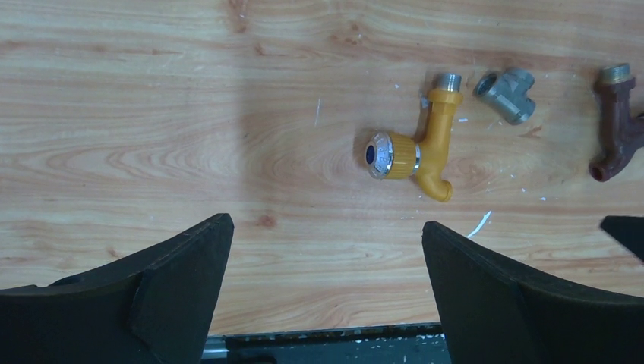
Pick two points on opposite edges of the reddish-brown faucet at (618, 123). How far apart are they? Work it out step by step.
Actual size: about 10.3 cm
Edge pixels: (615, 175), (623, 63)
Size in the image = sqrt((623 - 615)^2 + (175 - 63)^2) = 112 px
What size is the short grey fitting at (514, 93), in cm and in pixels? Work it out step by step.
Actual size: about 5.0 cm
Edge pixels: (488, 73), (534, 110)
Size in the image = sqrt((534 - 488)^2 + (110 - 73)^2) = 59 px
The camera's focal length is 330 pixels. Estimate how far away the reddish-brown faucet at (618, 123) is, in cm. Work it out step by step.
Depth = focal length * actual size / size in the image = 330 * 10.3 / 112 = 30.3 cm
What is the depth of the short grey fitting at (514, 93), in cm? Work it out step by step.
Depth = focal length * actual size / size in the image = 330 * 5.0 / 59 = 28.0 cm
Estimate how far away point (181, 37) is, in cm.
24.3
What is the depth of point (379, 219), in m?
0.31
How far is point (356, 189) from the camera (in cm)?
29.5
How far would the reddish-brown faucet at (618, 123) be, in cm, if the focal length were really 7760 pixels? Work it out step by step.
Depth = focal length * actual size / size in the image = 7760 * 10.3 / 112 = 713.6 cm
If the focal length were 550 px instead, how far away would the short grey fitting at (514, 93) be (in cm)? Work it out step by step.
Depth = focal length * actual size / size in the image = 550 * 5.0 / 59 = 46.6 cm
